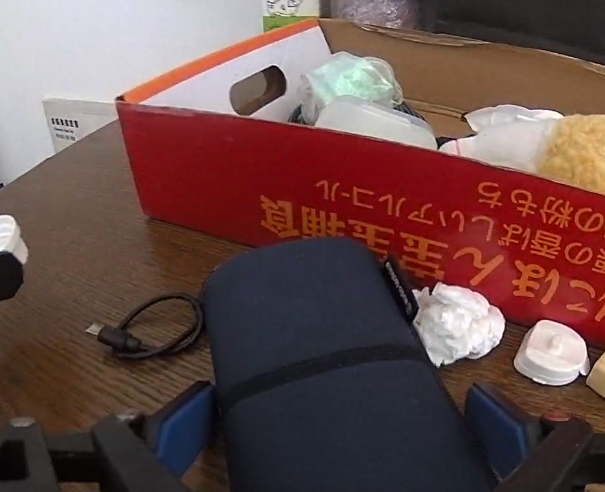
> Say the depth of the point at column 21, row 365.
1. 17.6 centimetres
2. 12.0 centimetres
1.
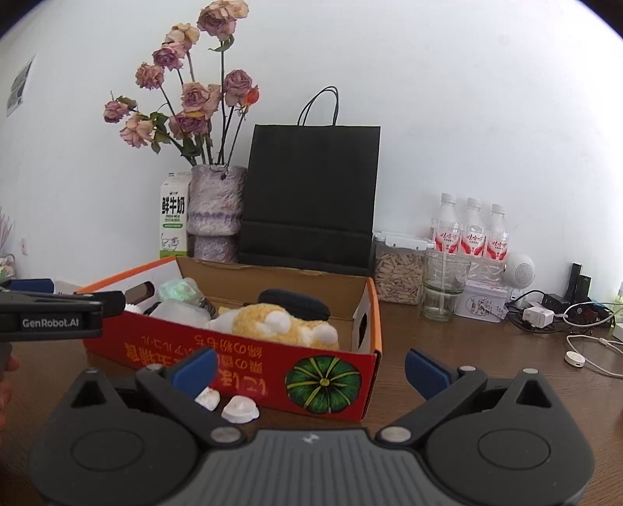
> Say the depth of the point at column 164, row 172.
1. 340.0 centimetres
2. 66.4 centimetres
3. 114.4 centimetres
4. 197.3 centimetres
2.
